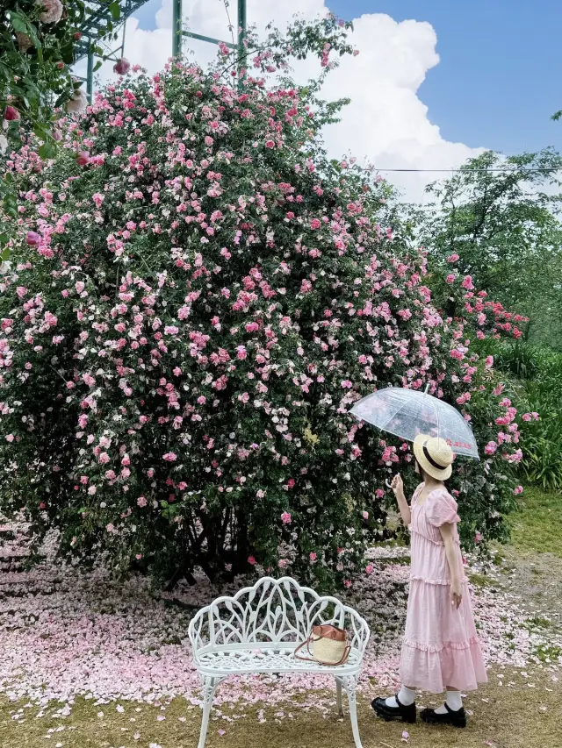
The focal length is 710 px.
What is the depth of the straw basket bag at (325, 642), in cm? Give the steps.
Opposite edges: (294, 649), (349, 649)
True size ≈ 27.2 cm
Apparent size = 349 - 294 = 55 px
Depth = focal length * true size / apparent size = 710 * 27.2 / 55 = 351.1 cm
